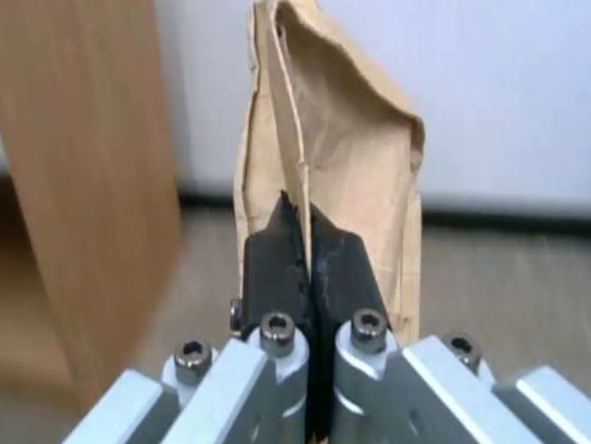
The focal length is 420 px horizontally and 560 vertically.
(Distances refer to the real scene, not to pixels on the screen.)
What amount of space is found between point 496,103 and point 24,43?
63.6 cm

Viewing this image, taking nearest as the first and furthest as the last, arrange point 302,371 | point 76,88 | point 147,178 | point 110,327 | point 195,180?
point 302,371, point 76,88, point 110,327, point 147,178, point 195,180

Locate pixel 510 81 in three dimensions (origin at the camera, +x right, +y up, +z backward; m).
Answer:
(0.321, 0.158, -0.657)

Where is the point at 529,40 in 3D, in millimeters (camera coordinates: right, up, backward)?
(336, 196, -634)

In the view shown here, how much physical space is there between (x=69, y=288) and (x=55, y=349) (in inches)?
5.02

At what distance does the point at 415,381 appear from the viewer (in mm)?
79

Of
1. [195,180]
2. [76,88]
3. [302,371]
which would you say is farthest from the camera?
[195,180]

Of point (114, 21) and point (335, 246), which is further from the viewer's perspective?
point (114, 21)

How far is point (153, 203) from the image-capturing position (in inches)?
24.04

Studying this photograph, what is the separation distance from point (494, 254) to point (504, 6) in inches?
12.33

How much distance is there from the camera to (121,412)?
0.070 metres

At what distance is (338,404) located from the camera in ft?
0.314

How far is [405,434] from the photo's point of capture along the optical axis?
0.274 ft

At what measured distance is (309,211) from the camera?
0.128m

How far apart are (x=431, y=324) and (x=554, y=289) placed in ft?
0.722

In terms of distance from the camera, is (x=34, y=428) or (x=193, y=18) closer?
(x=34, y=428)

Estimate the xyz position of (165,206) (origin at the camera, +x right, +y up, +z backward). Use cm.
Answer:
(-21.0, 1.8, -65.1)

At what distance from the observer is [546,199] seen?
72.0 cm

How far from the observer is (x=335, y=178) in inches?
6.86

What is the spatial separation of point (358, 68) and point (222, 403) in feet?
0.416

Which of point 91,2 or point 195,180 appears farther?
point 195,180

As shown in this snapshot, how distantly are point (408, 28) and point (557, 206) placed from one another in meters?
0.335

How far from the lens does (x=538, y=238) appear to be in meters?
0.753
